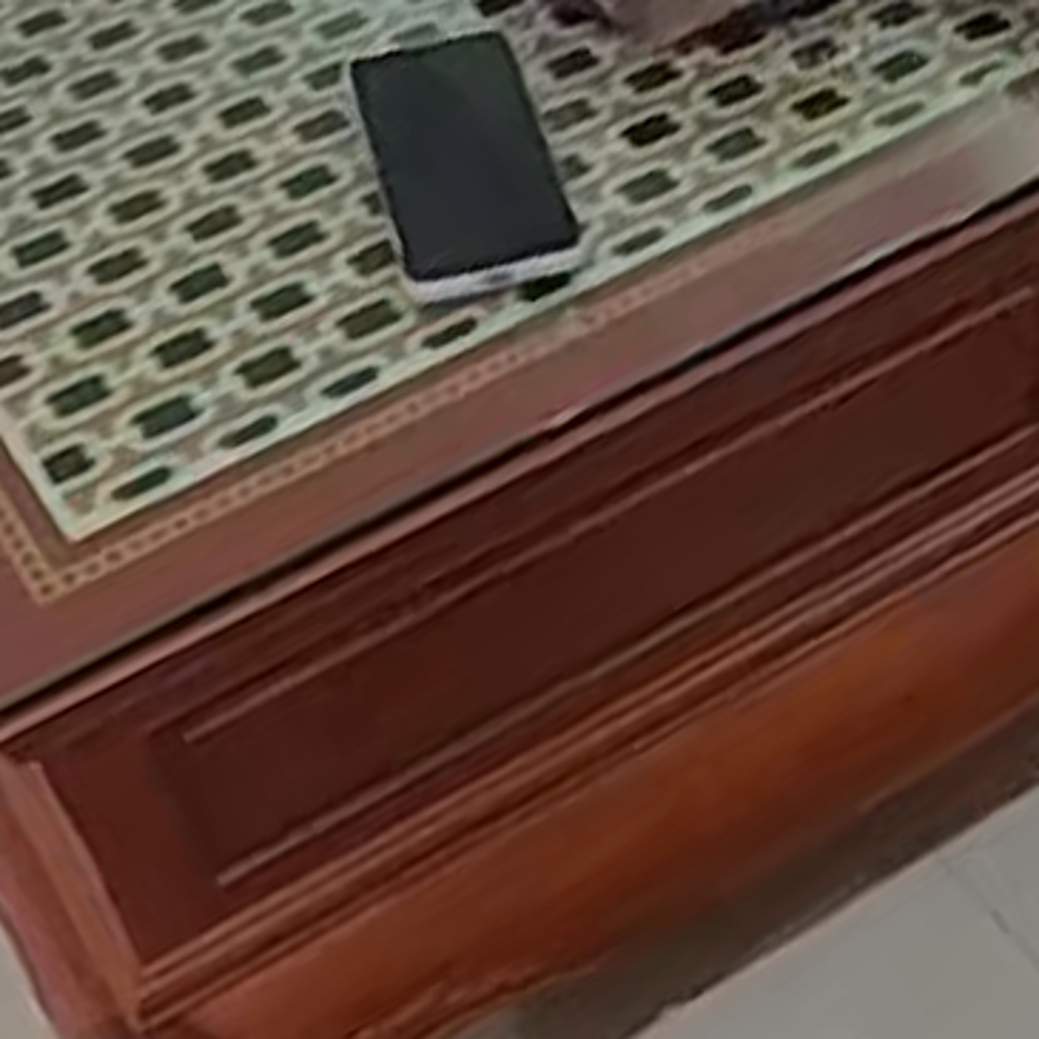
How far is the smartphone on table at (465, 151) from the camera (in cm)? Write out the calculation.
Edges: (435, 40), (504, 288)
True size ≈ 10.4 cm
Size in pixels = sqrt((504 - 435)^2 + (288 - 40)^2) = 257 px
Focal length ≈ 2050 px
Distance from the camera = focal length * true size / size in pixels = 2050 * 10.4 / 257 = 83.0 cm
